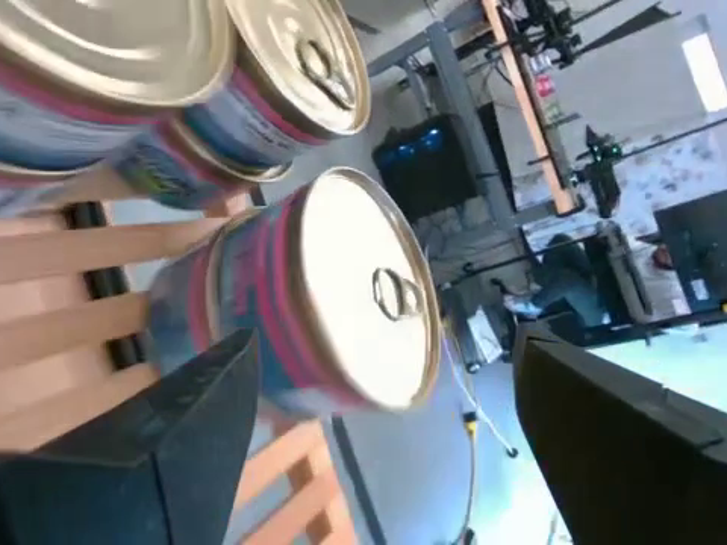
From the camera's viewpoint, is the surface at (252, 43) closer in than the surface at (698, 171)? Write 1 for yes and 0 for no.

1

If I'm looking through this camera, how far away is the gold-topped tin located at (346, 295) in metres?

Roughly 0.16m.

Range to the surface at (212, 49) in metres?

Roughly 0.13m.

